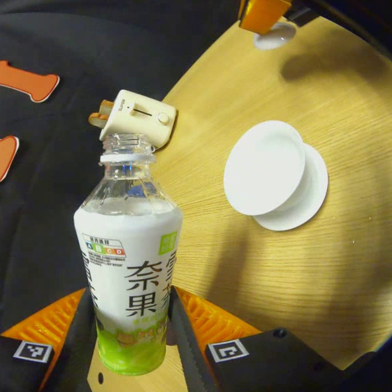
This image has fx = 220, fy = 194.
Measure the straight-line distance from the bottle @ (128,271) to the spot at (54,186). Tell me briefly. -> Around 21.6 in, point to point.
depth of the bottle @ (128,271)
Answer in a sentence. -> It's 3.6 in away.
Does the spot at (241,114) or the spot at (158,263) sit farther from the camera? Answer in a sentence. -> The spot at (241,114) is more distant.
